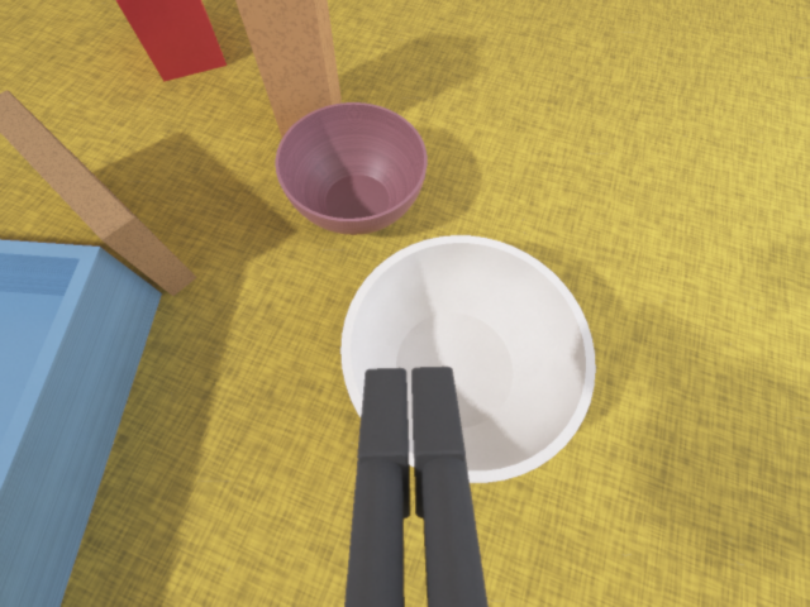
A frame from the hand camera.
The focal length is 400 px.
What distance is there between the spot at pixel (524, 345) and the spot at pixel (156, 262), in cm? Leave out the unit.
23

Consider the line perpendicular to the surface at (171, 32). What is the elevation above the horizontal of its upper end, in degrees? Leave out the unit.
0

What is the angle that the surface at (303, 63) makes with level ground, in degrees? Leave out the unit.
90

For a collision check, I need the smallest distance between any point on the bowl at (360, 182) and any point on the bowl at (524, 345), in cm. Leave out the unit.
3

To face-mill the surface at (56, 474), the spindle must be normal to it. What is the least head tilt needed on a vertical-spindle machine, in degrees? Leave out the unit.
90

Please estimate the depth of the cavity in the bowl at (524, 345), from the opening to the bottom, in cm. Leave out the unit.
5

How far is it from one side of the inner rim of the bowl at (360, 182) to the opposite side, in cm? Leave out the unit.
9

